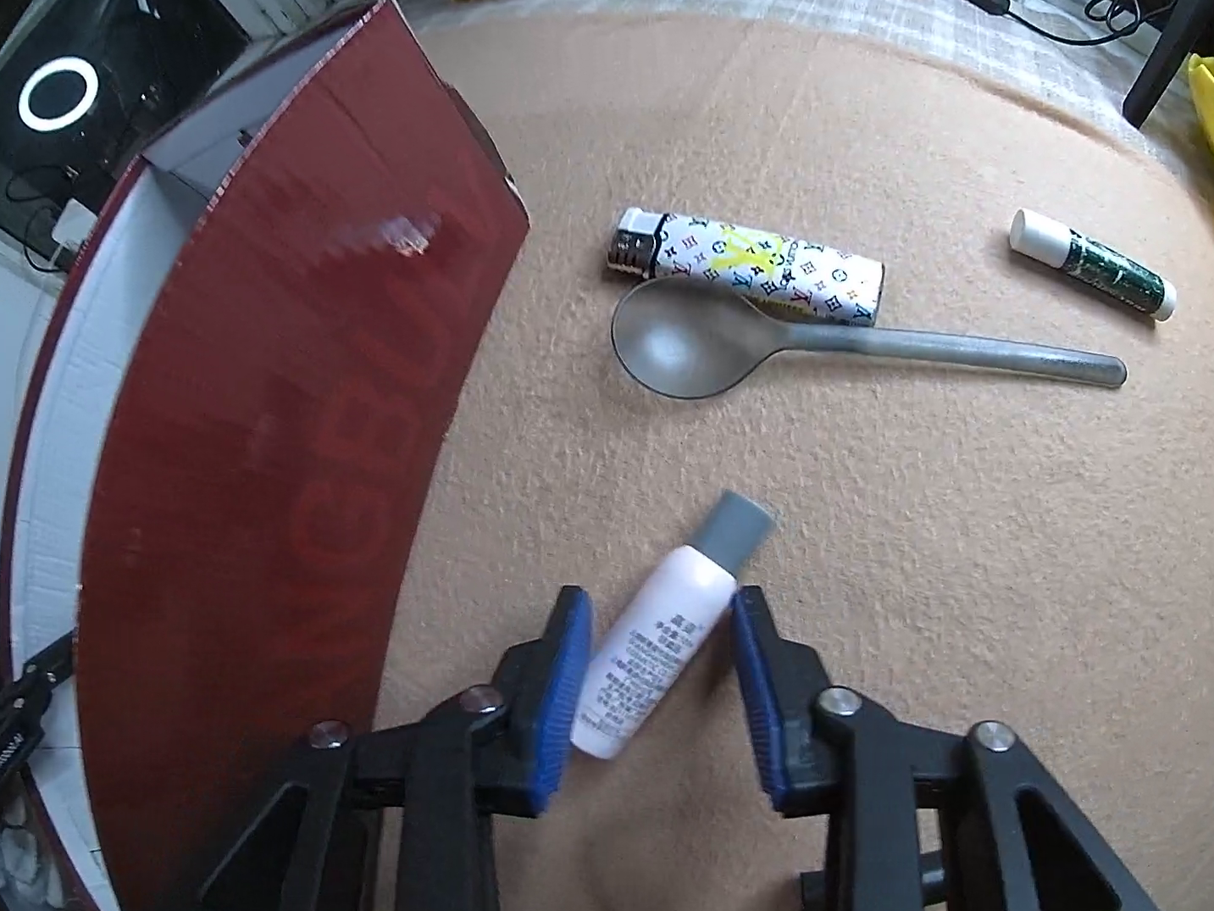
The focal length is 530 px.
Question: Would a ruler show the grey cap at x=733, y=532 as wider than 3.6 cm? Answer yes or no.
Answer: No.

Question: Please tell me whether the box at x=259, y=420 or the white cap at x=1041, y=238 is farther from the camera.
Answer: The white cap.

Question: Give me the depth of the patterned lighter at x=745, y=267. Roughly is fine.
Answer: 0.14 m.

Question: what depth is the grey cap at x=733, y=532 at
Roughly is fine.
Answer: 0.12 m.

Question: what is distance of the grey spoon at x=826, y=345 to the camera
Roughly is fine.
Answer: 0.14 m.

